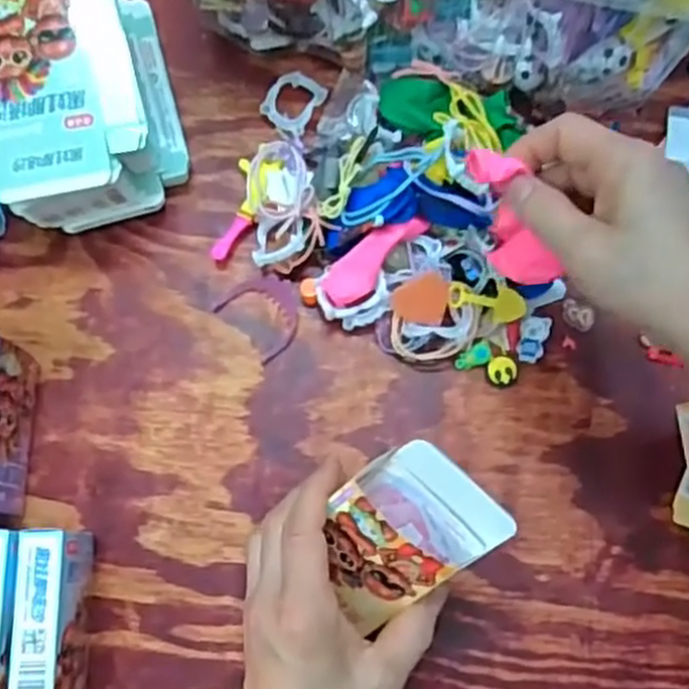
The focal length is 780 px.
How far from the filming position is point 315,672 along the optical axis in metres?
0.339

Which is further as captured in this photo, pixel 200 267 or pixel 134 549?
pixel 200 267

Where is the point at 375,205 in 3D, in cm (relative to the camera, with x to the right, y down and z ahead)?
(1.8, -8.0, 45.7)

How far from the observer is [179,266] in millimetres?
490

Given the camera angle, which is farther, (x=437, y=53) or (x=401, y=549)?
(x=437, y=53)

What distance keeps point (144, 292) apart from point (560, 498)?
27.9 cm

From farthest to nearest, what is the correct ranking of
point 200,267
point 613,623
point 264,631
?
point 200,267, point 613,623, point 264,631

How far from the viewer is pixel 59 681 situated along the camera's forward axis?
1.220 feet

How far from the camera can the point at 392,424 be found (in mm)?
464

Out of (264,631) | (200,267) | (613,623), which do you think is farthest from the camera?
(200,267)

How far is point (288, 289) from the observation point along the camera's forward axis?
0.477 meters

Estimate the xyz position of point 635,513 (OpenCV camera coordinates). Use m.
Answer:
(0.173, 0.100, 0.458)

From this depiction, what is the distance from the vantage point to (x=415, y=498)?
14.37 inches

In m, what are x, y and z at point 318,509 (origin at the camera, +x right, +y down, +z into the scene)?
(-0.012, 0.078, 0.365)

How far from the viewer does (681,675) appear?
0.425 metres

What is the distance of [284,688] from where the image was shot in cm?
34.1

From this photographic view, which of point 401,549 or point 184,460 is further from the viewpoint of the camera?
point 184,460

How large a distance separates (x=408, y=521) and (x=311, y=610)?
65 millimetres

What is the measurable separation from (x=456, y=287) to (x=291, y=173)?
12.4 centimetres

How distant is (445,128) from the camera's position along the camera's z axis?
18.53 inches

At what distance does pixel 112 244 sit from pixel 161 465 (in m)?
0.144

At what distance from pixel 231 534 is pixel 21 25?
1.002 ft

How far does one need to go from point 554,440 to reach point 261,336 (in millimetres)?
187
